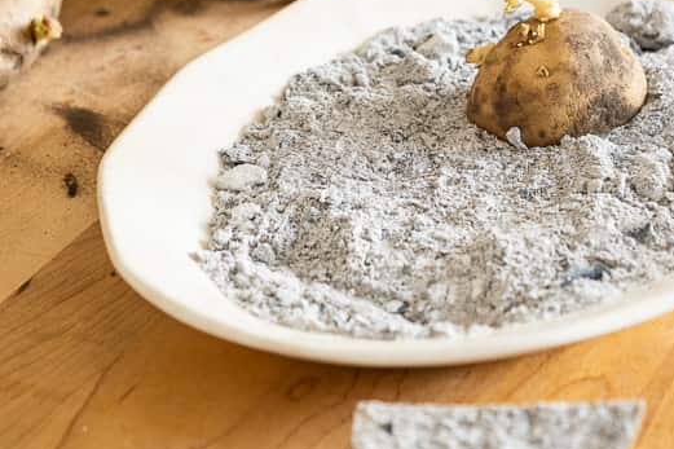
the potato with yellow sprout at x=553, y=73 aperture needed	0.05 m.
